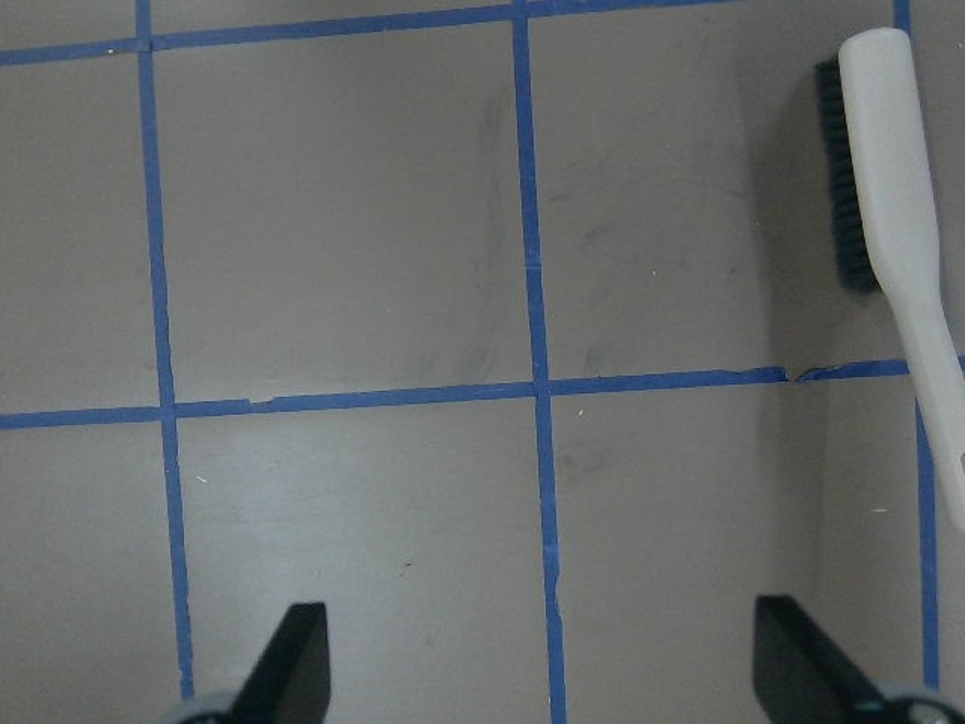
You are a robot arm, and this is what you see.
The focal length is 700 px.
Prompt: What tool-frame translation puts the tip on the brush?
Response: To touch the brush, the robot must shift its gripper 20.8 centimeters to the right, 11.4 centimeters up and 23.4 centimeters forward.

